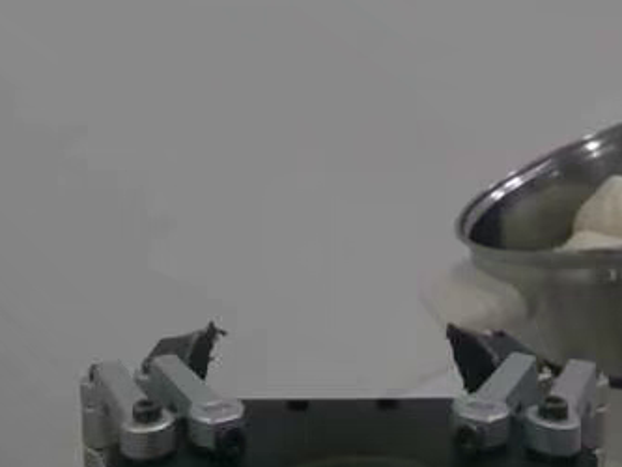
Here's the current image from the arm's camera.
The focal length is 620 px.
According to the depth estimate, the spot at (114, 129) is 0.627 m from the camera.
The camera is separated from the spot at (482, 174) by 0.692 m.
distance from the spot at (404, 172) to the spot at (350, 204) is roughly 0.069 m
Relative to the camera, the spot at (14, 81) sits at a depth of 0.604 m.
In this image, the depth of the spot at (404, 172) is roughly 0.678 m.
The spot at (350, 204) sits 0.677 m from the camera.
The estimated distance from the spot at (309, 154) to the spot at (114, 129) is 0.205 m.
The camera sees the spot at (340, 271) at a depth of 0.691 m.
